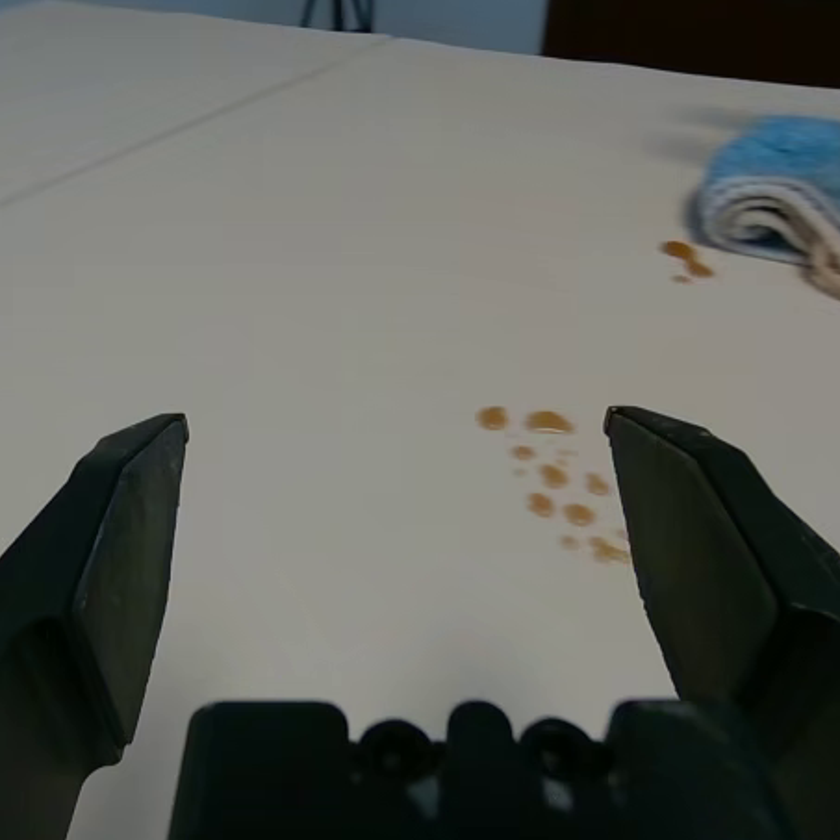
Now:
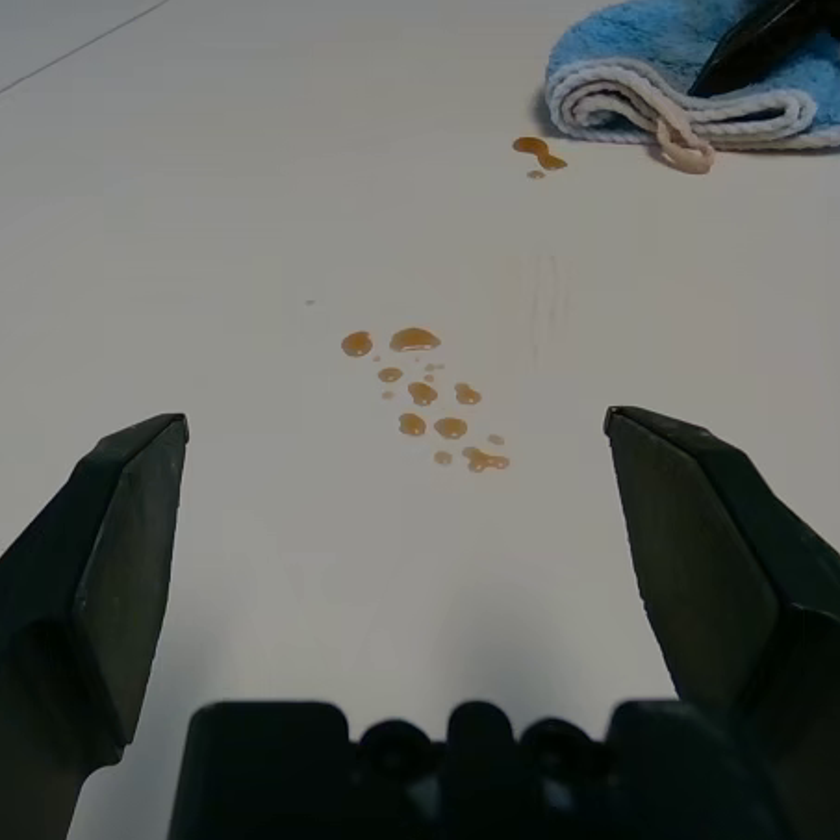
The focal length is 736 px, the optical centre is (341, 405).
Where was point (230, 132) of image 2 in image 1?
[386, 198]
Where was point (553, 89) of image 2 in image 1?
[710, 199]
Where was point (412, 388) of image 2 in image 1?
[543, 469]
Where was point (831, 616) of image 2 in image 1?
on the gripper
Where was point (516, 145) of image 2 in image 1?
[662, 248]
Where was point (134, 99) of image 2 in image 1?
[298, 155]
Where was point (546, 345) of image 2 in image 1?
hidden
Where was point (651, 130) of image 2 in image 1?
[807, 252]
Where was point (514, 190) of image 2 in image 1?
[659, 291]
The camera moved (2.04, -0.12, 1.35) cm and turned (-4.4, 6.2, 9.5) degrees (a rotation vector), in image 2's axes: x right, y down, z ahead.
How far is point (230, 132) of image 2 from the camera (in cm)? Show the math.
Match in image 1: (386, 198)
Lens distortion: small
Without the rotation = (386, 198) rotated by (4.4, -6.2, -9.5) degrees = (266, 137)
Disparity in x = 266 - 230 = 36 px
Pixels from centre = 266 - 341 = -75 px
Depth = (focal length · move right - pixels from centre · move ahead) / disparity = (736 · 2.04 - (-75) · 1.35) / 36 = (1501.44 - (-101.25)) / 36 = 1602.69 / 36 = 44.5 cm
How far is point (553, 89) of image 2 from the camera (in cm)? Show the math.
Match in image 1: (710, 199)
Lens distortion: small
Without the rotation = (710, 199) rotated by (4.4, -6.2, -9.5) degrees = (582, 96)
Disparity in x = 582 - 553 = 29 px
Pixels from centre = 582 - 341 = 241 px
Depth = (focal length · move right - pixels from centre · move ahead) / disparity = (736 · 2.04 - 241 · 1.35) / 29 = (1501.44 - 325.35) / 29 = 1176.09 / 29 = 40.6 cm
